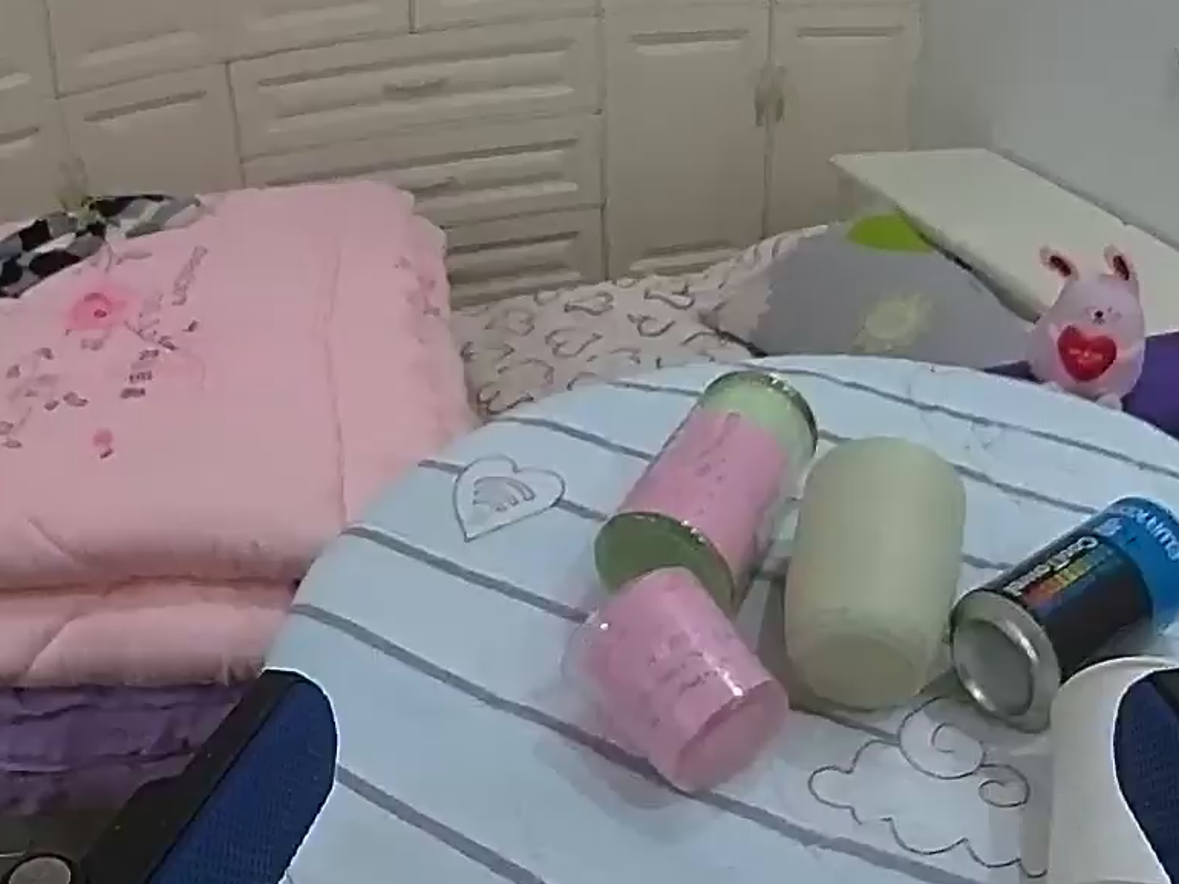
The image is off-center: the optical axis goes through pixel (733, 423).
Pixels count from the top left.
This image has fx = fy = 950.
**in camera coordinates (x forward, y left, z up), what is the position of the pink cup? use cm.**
(32.9, 1.2, -10.4)

